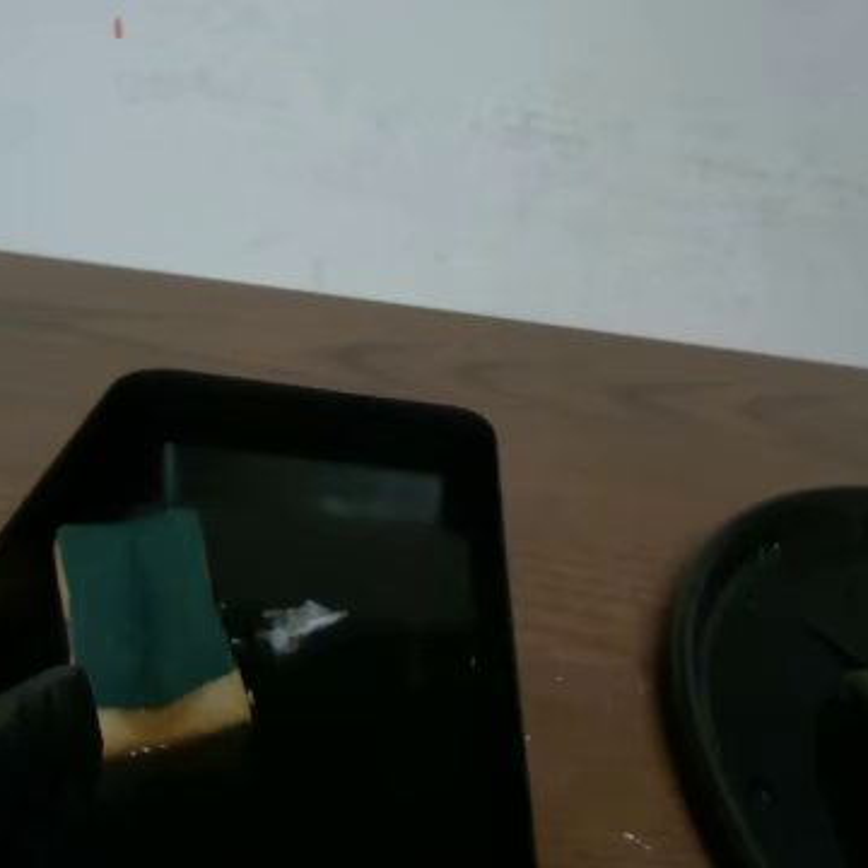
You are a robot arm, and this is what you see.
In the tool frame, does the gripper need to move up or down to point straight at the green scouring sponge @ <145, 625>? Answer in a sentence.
In the gripper frame, pointing straight at the green scouring sponge @ <145, 625> requires the gripper to move down.
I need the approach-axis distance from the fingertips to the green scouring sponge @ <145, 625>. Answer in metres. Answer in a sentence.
The axial distance from the jaws to the green scouring sponge @ <145, 625> is 0.143 meters.
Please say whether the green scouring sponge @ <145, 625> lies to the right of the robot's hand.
no
